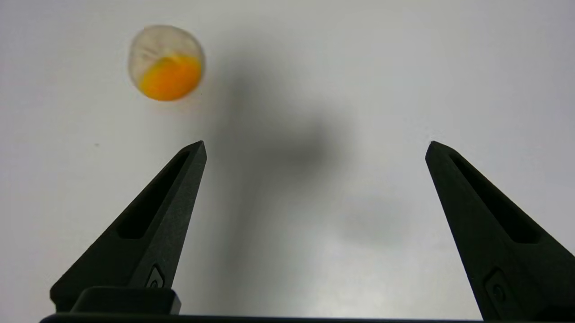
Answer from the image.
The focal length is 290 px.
Operator: distance from the spot at pixel (528,194) to the ball seen at (165,62)?
[A] 34.8 centimeters
[B] 63.0 centimeters
Robot: [A] 34.8 centimeters
Operator: Q: distance between the spot at pixel (372,292) and the spot at pixel (281,274)?
[A] 2.3 centimeters
[B] 4.3 centimeters
[C] 15.1 centimeters
[D] 8.1 centimeters
Robot: [D] 8.1 centimeters
Operator: Looking at this photo, what's the depth of the ball seen at (165,62)?
[A] 25.7 centimeters
[B] 12.5 centimeters
[C] 17.9 centimeters
[D] 36.8 centimeters
Robot: [A] 25.7 centimeters
Operator: From the spot at pixel (438,76), how far is the spot at pixel (286,285)?
[A] 11.2 centimeters
[B] 24.4 centimeters
[C] 53.1 centimeters
[D] 5.1 centimeters
Robot: [B] 24.4 centimeters
Operator: depth from camera for the spot at pixel (281,274)
[A] 26.0 centimeters
[B] 11.8 centimeters
Robot: [A] 26.0 centimeters
